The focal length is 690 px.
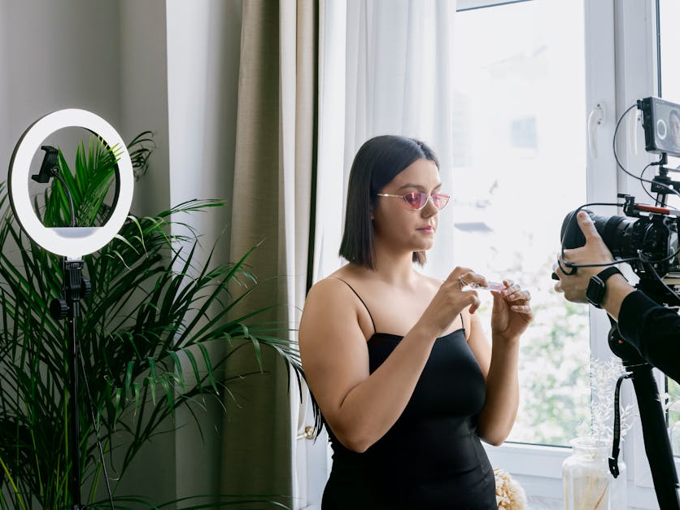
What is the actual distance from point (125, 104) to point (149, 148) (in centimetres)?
21

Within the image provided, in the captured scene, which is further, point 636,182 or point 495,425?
point 636,182

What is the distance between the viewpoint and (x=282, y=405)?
1907 mm

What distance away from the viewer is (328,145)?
1977 millimetres

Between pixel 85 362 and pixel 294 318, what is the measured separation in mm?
577

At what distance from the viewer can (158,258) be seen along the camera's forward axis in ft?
5.94

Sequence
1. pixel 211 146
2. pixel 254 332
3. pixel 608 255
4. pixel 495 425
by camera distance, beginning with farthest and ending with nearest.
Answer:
pixel 211 146 > pixel 254 332 > pixel 495 425 > pixel 608 255

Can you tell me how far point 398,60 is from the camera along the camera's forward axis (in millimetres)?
1985

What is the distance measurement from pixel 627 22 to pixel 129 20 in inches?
57.0

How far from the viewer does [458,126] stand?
2.14 metres

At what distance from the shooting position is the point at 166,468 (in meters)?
1.95

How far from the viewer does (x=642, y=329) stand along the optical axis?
105cm

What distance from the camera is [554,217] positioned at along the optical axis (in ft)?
6.83

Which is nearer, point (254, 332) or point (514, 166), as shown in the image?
point (254, 332)

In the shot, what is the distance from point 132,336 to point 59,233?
0.44 metres

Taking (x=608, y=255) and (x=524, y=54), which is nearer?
(x=608, y=255)

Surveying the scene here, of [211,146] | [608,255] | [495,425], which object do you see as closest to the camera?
[608,255]

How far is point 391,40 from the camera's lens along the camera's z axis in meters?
2.00

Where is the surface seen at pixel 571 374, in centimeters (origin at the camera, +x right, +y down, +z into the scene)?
(69, 36, 206)

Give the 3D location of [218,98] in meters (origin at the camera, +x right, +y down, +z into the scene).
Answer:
(-0.36, -0.46, 2.05)

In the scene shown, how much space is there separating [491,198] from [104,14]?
4.36 feet

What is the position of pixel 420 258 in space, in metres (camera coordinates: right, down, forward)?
(0.19, 0.01, 1.61)

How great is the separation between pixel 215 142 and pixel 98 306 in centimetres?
64
